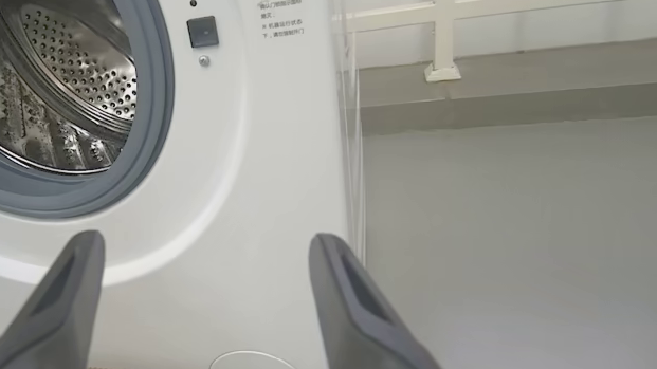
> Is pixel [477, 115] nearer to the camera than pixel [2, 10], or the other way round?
pixel [2, 10]
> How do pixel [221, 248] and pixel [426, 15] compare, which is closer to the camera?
pixel [221, 248]
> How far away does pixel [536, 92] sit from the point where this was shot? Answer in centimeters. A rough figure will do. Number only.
109
